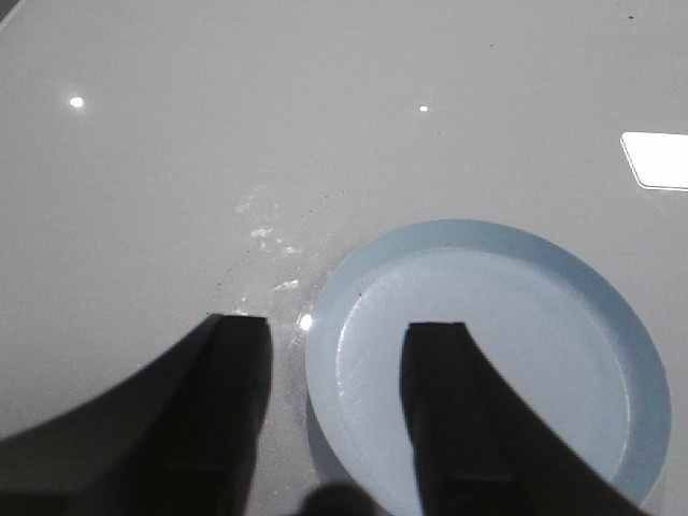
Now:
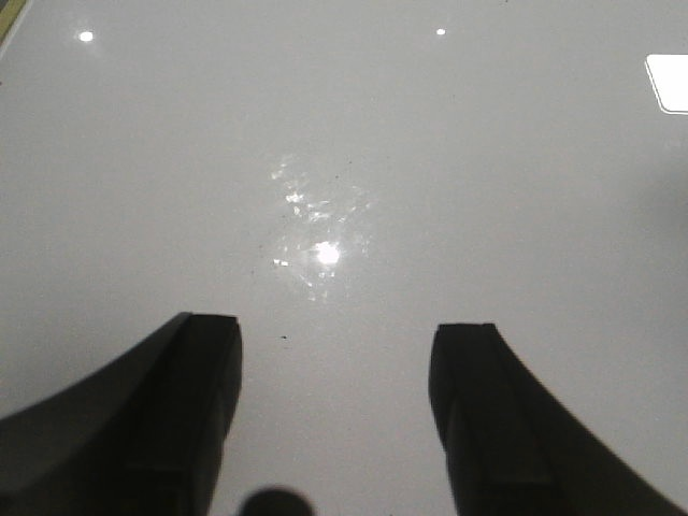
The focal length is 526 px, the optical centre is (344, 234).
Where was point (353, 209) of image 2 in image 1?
[327, 244]
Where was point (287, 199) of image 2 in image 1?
[253, 233]
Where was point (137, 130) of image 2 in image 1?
[92, 159]
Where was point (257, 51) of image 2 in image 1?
[231, 85]
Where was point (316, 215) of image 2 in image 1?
[286, 251]
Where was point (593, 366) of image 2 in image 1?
[605, 425]
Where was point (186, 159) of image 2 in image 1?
[144, 190]
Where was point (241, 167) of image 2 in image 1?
[204, 198]
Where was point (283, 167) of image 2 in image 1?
[251, 199]
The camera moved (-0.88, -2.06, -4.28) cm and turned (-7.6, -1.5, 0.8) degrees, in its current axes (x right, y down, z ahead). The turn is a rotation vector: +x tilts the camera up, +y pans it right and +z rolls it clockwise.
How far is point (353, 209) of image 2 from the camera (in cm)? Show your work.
Match in image 1: (327, 244)
Lens distortion: small
With the camera's turn undone = (327, 244) rotated by (7.6, 1.5, -0.8) degrees = (340, 174)
Shift in y = 174 - 209 = -35 px
Pixels from centre = 174 - 234 = -60 px
Depth = (focal length · move down - pixels from centre · move ahead) / shift = (526 · (-2.06) - (-60) · (-4.28)) / (-35) = (-1083.56 - 256.8) / (-35) = -1340.36 / (-35) = 38.3 cm
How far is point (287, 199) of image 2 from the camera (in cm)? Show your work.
Match in image 1: (253, 233)
Lens distortion: small
With the camera's turn undone = (253, 233) rotated by (7.6, 1.5, -0.8) degrees = (266, 164)
Shift in y = 164 - 199 = -35 px
Pixels from centre = 164 - 234 = -70 px
Depth = (focal length · move down - pixels from centre · move ahead) / shift = (526 · (-2.06) - (-70) · (-4.28)) / (-35) = (-1083.56 - 299.6) / (-35) = -1383.16 / (-35) = 39.5 cm
